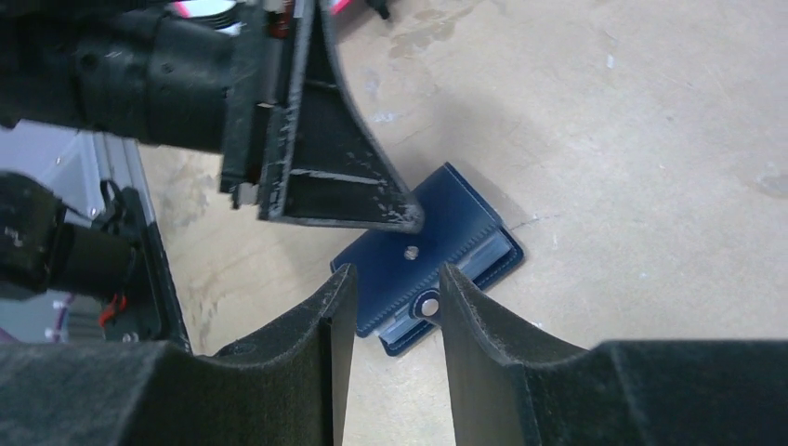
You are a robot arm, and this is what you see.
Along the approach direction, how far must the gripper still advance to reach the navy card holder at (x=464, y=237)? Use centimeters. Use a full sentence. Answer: The approach-axis offset between the TCP and the navy card holder at (x=464, y=237) is 5.9 cm.
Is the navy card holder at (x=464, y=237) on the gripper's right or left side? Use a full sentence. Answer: In the photo, the navy card holder at (x=464, y=237) is found to the right of the gripper.
